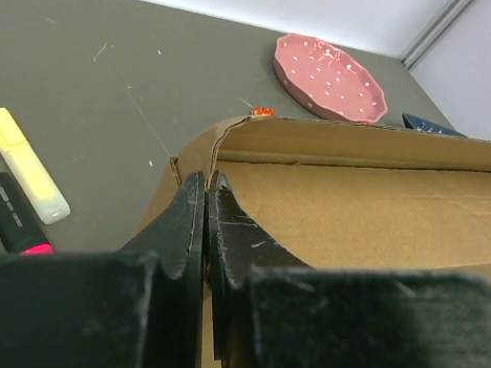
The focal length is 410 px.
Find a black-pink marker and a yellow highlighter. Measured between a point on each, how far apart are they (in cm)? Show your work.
Black-pink marker: at (12, 214), depth ≈ 29.9 cm
Yellow highlighter: at (50, 207), depth ≈ 31.8 cm
Difference in the image plane ≈ 2.1 cm
Depth difference = 31.8 − 29.9 = 1.9 cm
Straight-line distance = √(difference in the image plane² + depth difference²) = √(2.1² + 1.9²) = 2.8 cm
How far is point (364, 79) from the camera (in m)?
0.67
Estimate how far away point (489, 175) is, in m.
0.27
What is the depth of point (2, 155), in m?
0.34
